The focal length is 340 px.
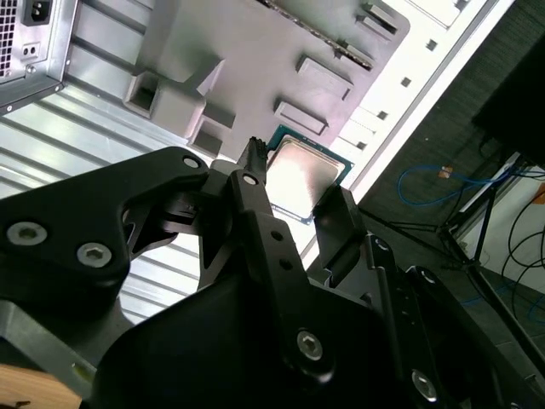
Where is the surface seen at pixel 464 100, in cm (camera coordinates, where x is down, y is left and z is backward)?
(-36.0, -69.0, -119.5)

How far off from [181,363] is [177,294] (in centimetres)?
48.2

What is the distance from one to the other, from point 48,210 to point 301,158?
0.322ft

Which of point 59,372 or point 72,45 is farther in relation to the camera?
point 72,45

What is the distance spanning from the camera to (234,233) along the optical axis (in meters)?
0.10

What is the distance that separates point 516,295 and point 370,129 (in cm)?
161.7

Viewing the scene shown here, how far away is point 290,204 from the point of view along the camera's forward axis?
0.16 metres

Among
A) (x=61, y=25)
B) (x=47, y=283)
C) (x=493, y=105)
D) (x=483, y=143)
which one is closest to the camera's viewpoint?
(x=47, y=283)

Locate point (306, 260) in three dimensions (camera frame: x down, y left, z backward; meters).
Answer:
(0.082, -0.049, -0.472)

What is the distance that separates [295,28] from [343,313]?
300 millimetres

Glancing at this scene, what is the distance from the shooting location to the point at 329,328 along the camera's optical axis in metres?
0.07

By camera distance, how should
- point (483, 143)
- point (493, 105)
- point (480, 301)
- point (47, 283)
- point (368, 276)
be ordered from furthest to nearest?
point (480, 301), point (483, 143), point (493, 105), point (368, 276), point (47, 283)

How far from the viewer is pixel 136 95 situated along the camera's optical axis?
324 mm

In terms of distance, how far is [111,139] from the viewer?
15.04 inches

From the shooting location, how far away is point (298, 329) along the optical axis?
0.07m

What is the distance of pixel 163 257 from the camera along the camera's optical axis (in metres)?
0.47

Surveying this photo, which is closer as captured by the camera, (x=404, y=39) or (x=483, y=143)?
(x=404, y=39)

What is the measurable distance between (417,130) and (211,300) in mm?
1339

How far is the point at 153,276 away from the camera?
1.612ft

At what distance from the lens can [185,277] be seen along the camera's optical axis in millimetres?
492

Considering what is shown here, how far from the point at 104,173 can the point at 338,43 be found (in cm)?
29.7

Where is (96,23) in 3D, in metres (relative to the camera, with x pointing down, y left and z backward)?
(-0.171, 0.168, -0.320)

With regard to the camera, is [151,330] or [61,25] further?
[61,25]
